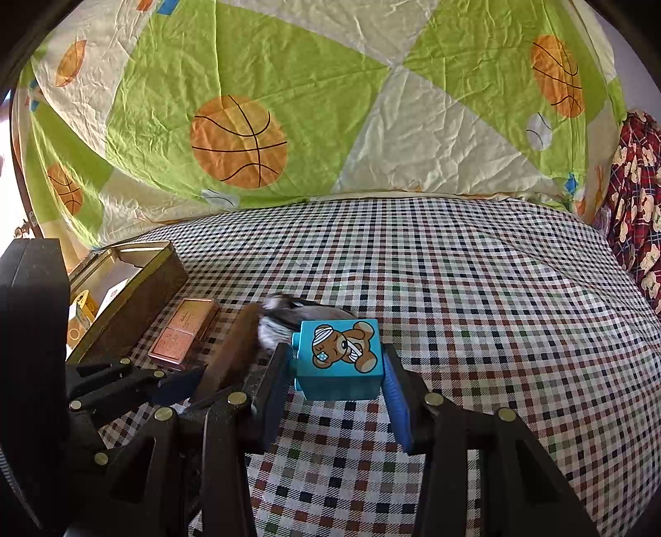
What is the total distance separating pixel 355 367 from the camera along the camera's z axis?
0.347ft

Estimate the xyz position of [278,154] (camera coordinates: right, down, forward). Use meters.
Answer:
(-0.079, -0.188, 0.326)

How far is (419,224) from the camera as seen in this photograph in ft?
1.00

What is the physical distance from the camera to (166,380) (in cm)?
12.0

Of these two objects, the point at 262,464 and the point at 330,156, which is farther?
the point at 330,156

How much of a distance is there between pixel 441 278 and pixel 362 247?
0.314ft

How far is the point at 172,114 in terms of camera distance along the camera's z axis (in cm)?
26.9

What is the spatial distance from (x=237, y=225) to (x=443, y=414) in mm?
380

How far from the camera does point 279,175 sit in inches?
13.69

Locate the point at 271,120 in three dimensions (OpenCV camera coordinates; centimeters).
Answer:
(-8.6, -22.9, 29.3)

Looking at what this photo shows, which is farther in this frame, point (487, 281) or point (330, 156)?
point (330, 156)

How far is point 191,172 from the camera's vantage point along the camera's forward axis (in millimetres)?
342

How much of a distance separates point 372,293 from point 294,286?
74 millimetres

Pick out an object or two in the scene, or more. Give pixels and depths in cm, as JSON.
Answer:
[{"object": "blue bear block", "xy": [339, 355], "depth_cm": 11.0}, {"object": "checked cloth", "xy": [475, 289], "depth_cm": 20.6}]

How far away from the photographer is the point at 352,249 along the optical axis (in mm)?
279

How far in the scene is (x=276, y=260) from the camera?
0.28 metres

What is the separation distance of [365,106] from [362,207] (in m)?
0.15

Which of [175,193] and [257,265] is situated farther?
[175,193]
